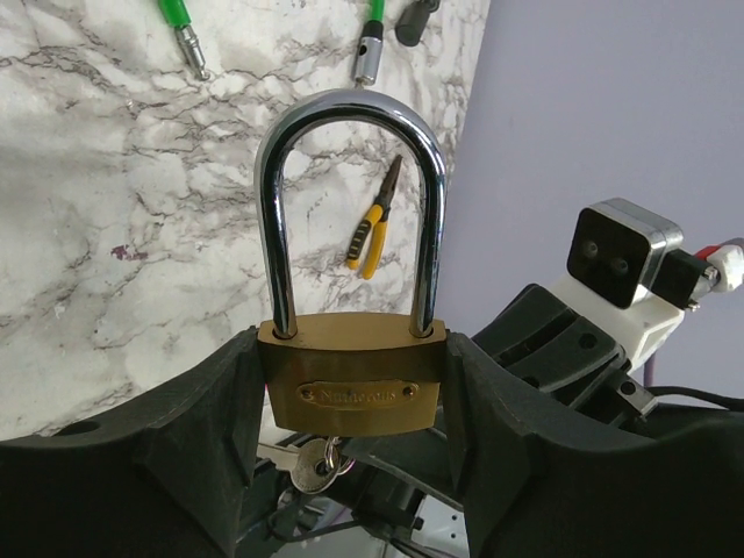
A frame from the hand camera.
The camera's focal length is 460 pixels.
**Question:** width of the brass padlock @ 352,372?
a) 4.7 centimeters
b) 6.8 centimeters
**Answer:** a

